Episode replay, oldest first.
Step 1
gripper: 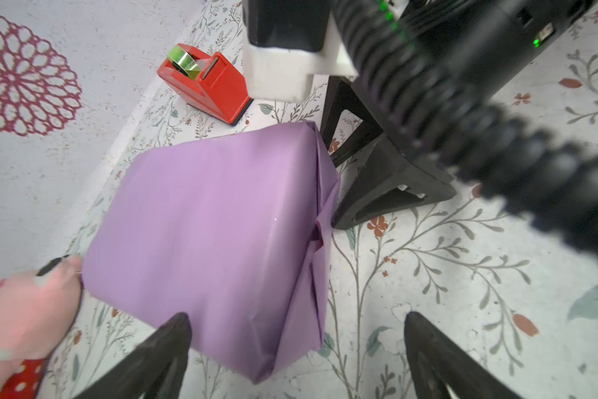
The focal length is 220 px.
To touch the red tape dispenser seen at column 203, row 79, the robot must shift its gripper 11.0 centimeters left, 8.6 centimeters up and 23.5 centimeters forward.
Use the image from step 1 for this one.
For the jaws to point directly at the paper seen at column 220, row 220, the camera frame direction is up.
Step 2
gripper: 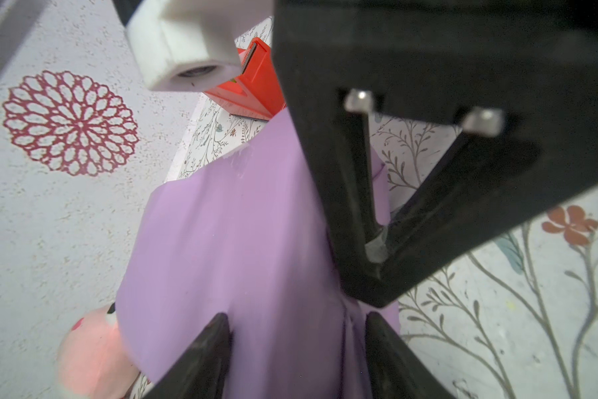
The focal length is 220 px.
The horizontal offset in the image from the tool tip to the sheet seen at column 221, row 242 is 4.0 centimeters left.
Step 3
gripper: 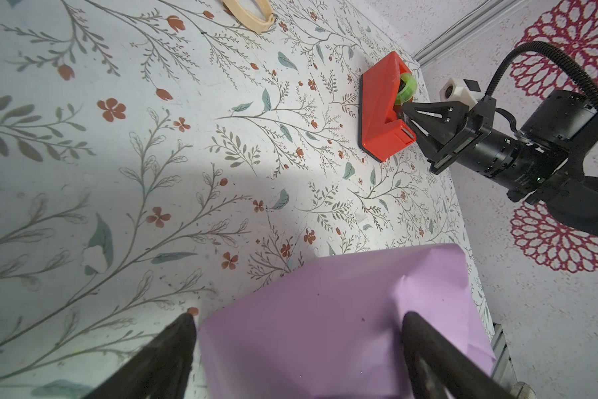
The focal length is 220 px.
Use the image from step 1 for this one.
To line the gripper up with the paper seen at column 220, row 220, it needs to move 4.8 centimeters left.
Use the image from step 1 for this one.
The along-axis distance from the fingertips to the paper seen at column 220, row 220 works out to 5.7 centimeters.
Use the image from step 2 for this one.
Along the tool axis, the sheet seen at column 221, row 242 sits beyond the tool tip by 3.5 centimeters.
